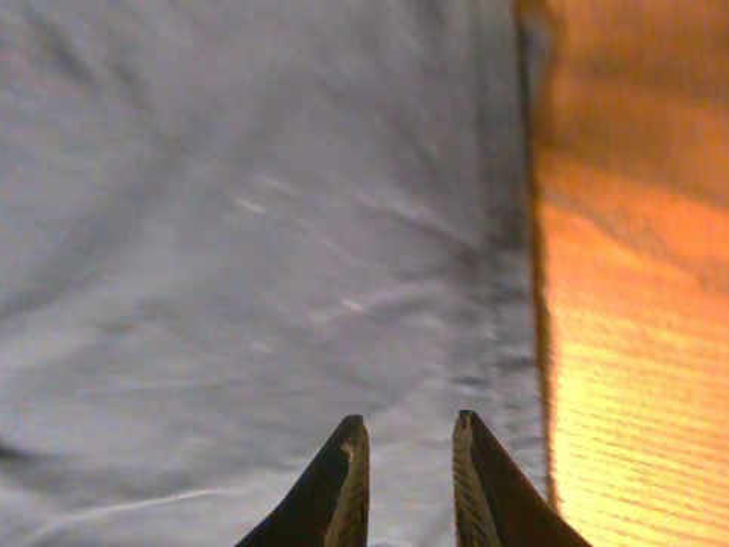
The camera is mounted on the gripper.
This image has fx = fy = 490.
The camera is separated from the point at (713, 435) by 14.5 centimetres.
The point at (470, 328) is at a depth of 15.8 centimetres.
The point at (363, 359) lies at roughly 17.0 centimetres from the camera.
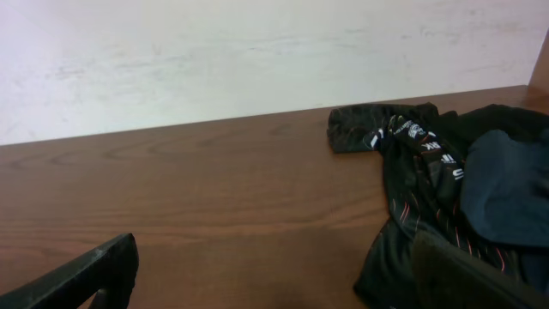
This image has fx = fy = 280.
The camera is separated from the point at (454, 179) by 31.9 centimetres.
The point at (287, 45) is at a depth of 53.0 centimetres.
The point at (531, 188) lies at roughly 30.4 centimetres from the camera.
